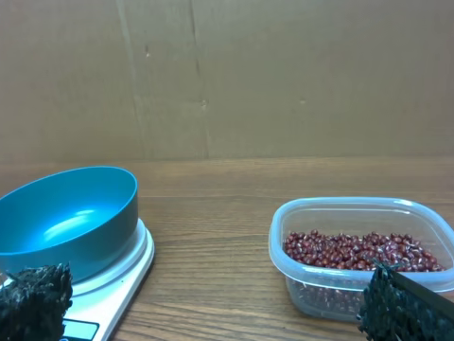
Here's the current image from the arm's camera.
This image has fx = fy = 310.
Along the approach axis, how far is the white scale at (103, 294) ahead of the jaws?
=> About 157 mm.
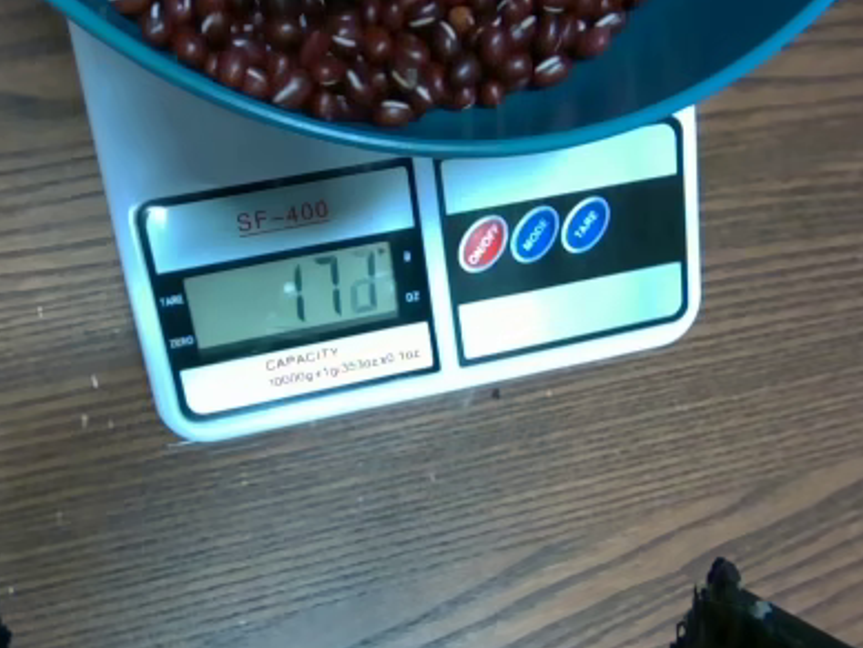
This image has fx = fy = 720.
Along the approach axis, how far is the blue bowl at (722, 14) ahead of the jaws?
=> About 64 mm.
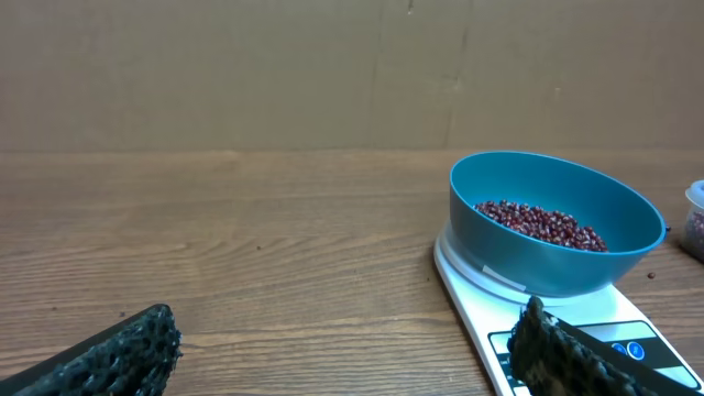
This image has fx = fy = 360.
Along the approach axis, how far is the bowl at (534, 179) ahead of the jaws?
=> About 282 mm.
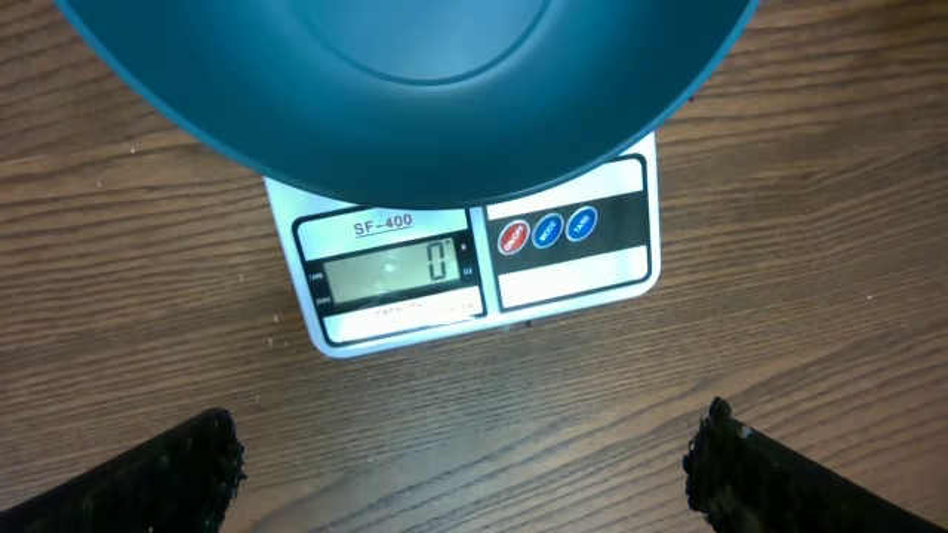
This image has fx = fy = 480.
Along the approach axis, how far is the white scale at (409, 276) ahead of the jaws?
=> About 104 mm.
